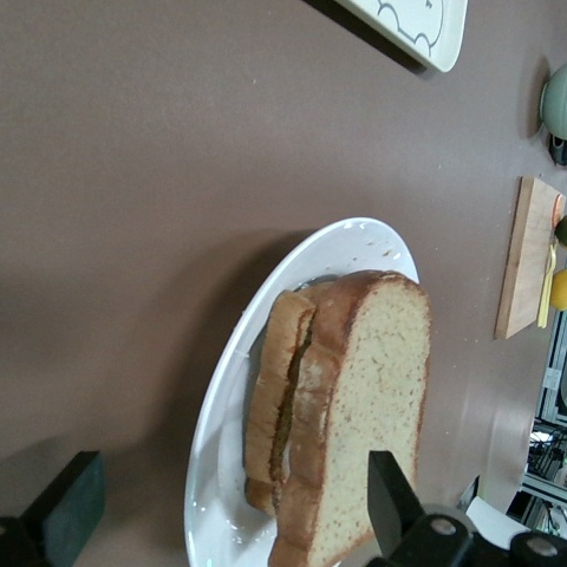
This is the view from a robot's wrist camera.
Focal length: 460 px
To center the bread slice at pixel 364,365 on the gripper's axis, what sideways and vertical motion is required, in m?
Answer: Move 0.055 metres to the right and 0.024 metres up.
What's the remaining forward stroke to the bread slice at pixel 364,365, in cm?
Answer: 4.4 centimetres.
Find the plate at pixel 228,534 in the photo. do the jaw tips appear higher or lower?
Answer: The jaw tips are higher in the photo.
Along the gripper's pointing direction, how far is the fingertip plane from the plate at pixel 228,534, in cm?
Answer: About 5.8 centimetres, forward only.
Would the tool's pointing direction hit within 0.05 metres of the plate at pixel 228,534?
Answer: No.
